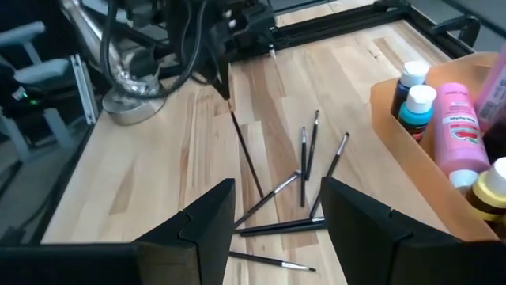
Q: Horizontal alignment with the orange tray at (466,70) requires moving which way, left or right?
A: right
Q: how much further forward from the gripper tips to the pink paint bottle at (459,149)
Answer in millimetres.
A: 173
Q: Tool tip moves 400 mm along its heading. Still short of the orange tray at (466,70) afterwards? True or false?
A: False
Q: wrist view, fingers at the orange tray at (466,70), up or down?
A: up
Q: Tell me the sideways distance I'd have to cover to line up with the pink paint bottle at (459,149). Answer in millimetres. Positive means right.
A: +219
